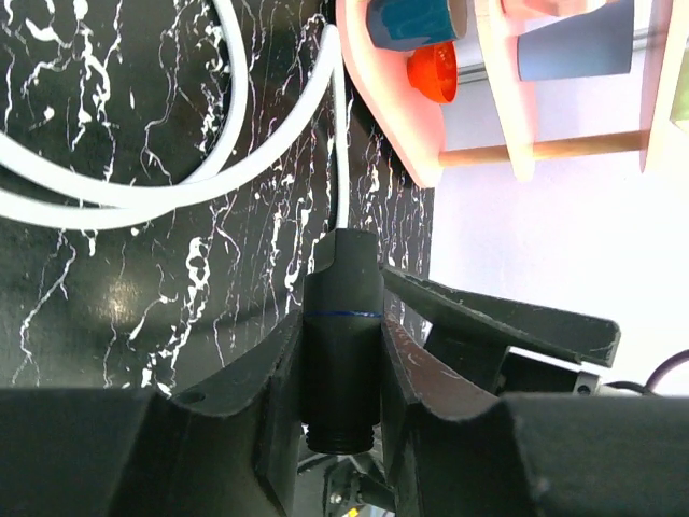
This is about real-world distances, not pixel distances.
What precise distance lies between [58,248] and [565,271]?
77.9cm

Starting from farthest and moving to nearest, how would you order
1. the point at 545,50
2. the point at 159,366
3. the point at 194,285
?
the point at 545,50 > the point at 194,285 > the point at 159,366

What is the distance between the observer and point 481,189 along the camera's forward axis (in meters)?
0.868

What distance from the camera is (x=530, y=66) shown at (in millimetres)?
564

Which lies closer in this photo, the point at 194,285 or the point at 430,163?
the point at 194,285

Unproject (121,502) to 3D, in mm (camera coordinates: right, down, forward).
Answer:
(-17, 18, 31)

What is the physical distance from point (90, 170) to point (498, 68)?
428 millimetres

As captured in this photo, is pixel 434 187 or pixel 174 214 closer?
pixel 174 214

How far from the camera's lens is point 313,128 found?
49.8 centimetres

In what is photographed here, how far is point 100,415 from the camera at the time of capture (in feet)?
0.107

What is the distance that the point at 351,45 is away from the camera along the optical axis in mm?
514

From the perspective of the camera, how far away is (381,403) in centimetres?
11.9

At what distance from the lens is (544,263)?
79.3 cm

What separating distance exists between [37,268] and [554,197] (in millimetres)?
810

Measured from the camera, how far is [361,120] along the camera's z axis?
595 mm

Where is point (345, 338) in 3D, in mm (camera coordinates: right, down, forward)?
(0, 21, 118)

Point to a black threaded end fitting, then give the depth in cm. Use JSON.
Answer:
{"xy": [340, 441], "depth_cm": 11.3}

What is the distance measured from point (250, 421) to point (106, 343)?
28.0 cm
